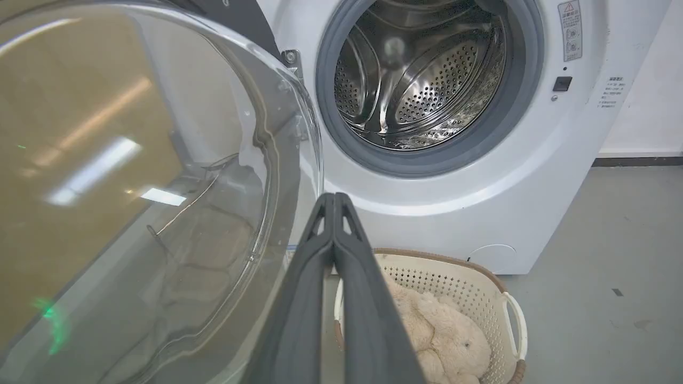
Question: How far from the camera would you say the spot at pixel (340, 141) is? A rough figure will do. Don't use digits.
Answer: Four hundred sixty-five millimetres.

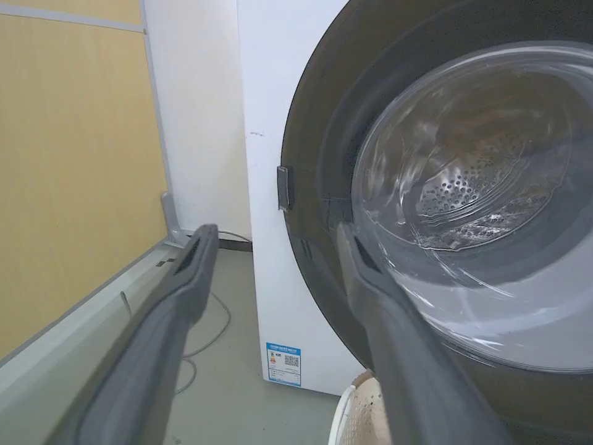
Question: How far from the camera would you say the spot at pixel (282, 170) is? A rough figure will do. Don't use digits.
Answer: Three hundred ninety-two millimetres.

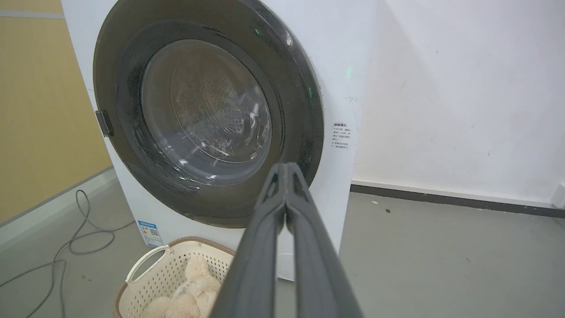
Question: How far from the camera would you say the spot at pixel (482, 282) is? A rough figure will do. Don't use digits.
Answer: Six hundred twelve millimetres.

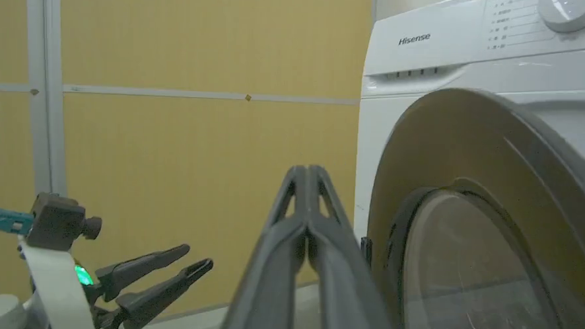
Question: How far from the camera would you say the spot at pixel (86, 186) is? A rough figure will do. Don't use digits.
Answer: Eight hundred fifty-five millimetres.

